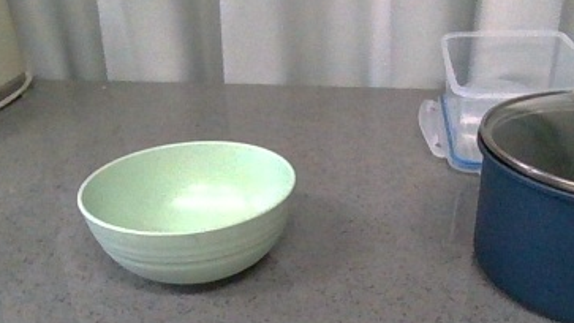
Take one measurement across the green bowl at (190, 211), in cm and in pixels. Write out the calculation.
True size ≈ 12.1 cm
Edge pixels: (81, 212), (288, 212)
Size in pixels = 288 − 81 = 207 px
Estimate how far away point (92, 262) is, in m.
0.421
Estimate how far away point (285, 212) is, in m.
0.393
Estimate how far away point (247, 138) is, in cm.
62.1
